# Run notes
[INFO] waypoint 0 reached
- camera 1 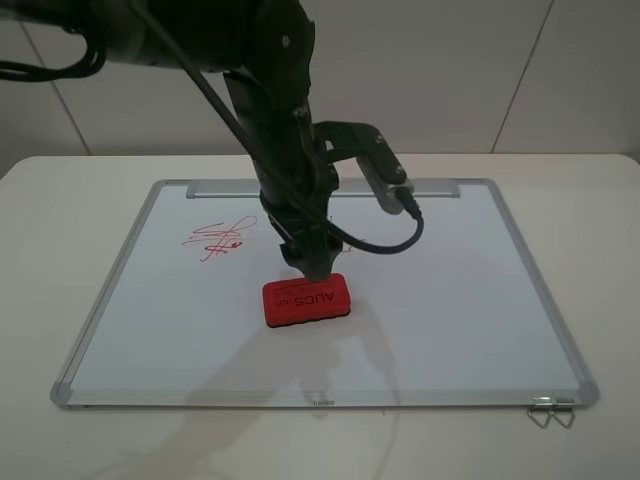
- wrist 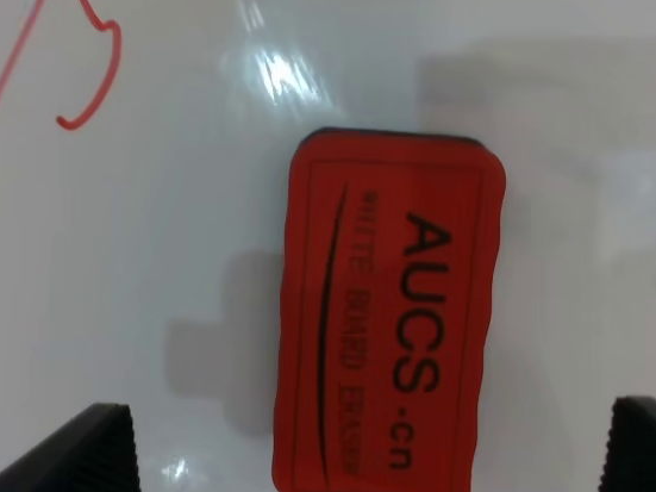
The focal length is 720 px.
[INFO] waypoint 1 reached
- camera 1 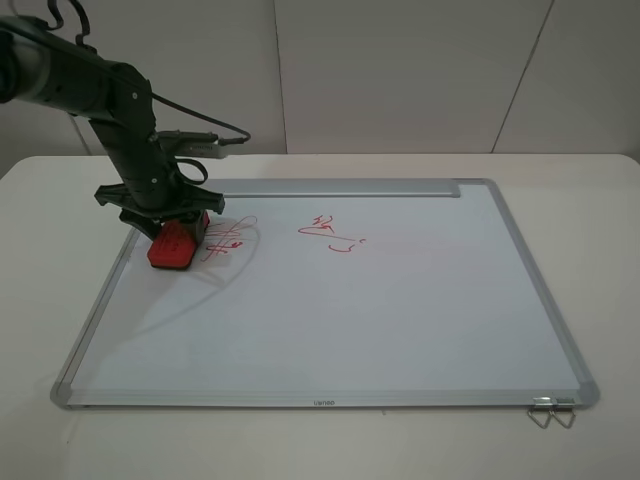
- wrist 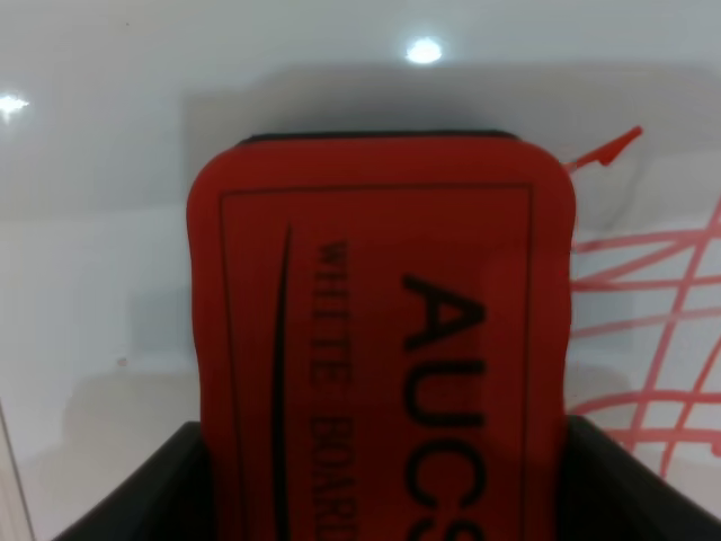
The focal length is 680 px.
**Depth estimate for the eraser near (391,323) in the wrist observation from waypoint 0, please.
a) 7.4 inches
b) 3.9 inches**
a

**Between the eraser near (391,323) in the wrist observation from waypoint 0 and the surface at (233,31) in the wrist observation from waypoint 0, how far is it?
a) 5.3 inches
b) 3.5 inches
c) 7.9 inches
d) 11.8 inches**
b

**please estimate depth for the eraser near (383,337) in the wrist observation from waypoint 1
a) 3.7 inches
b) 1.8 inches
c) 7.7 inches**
a

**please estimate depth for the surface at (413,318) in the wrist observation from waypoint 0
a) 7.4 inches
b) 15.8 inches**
a

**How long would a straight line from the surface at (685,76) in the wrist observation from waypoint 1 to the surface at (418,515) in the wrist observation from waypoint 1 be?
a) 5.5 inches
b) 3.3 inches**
b

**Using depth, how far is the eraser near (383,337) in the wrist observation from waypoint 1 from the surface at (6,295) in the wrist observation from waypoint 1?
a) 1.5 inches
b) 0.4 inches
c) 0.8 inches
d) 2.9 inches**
d

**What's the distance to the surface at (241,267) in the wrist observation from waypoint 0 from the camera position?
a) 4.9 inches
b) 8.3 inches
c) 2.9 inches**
b

